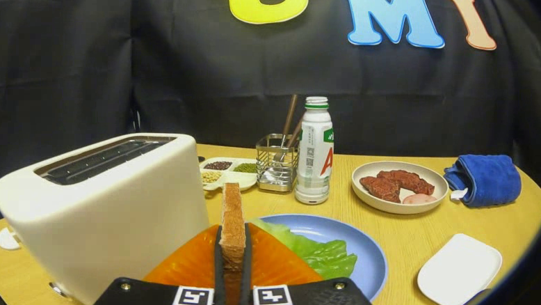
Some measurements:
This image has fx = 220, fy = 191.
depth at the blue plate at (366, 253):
220 mm.
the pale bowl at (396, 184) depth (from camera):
390 mm.
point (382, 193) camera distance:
366 mm.
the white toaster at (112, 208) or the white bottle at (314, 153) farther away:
The white bottle.
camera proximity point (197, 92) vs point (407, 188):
Point (407, 188).
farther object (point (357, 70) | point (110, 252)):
Point (357, 70).
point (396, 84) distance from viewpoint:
596 mm.
